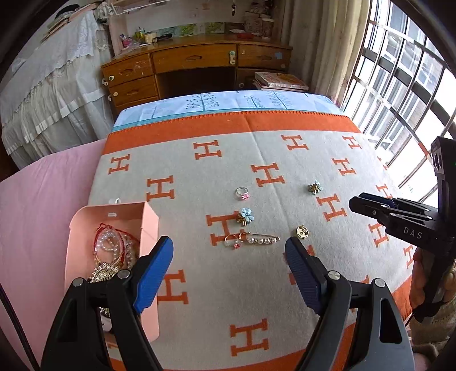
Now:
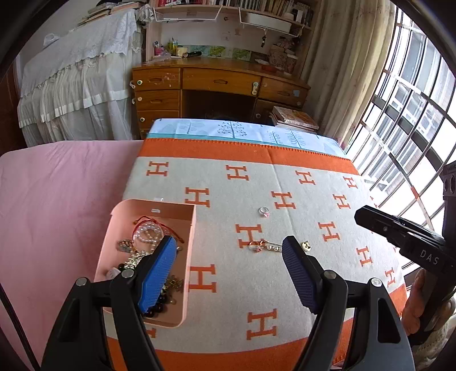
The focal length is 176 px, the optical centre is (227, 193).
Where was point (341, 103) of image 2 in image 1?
[328, 58]
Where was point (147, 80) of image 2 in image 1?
[118, 73]
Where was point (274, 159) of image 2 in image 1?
[253, 126]
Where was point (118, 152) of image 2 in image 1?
[93, 153]
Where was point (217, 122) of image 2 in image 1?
[186, 97]
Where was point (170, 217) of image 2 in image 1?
[130, 219]
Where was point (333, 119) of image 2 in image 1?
[322, 76]
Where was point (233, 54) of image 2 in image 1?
[206, 29]
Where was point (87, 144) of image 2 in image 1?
[66, 153]
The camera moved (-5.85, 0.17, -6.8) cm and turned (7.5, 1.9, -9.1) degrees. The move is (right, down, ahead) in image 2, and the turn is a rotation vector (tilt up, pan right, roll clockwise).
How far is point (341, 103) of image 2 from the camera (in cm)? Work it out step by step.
Same point in image 1: (328, 58)
Lens distortion: too large to triangulate
Depth by eye ≈ 65.5 cm
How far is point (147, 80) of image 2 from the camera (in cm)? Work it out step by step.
Same point in image 1: (118, 73)
Lens distortion: too large to triangulate
Depth by eye ≈ 86.9 cm
